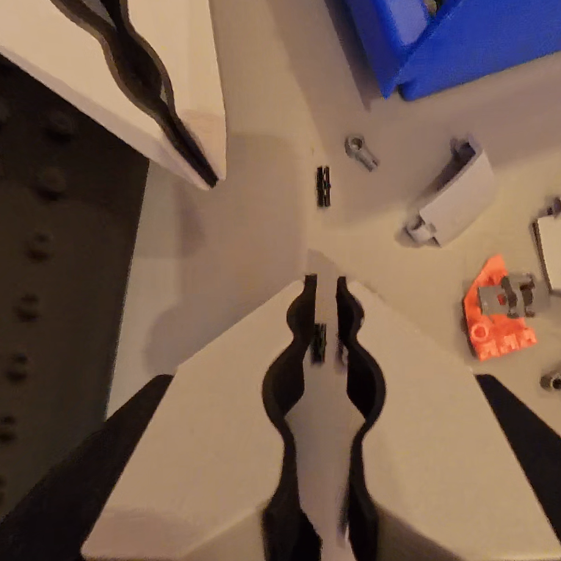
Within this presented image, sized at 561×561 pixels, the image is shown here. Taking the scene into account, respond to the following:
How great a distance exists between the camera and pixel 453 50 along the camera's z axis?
0.170m

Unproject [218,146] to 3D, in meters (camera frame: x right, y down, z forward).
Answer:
(-0.018, -0.040, 0.162)

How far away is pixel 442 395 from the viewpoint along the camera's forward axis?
85mm

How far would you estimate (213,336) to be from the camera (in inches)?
7.91

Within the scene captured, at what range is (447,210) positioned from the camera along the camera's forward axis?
19.3 cm

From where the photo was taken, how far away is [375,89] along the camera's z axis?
0.707 ft

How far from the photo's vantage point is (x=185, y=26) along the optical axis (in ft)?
0.458

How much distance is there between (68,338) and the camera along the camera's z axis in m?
0.183

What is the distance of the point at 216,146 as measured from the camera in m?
0.161

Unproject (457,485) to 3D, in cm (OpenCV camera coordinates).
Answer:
(2.7, 3.1, 6.8)

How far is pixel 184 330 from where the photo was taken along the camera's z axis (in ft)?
0.660
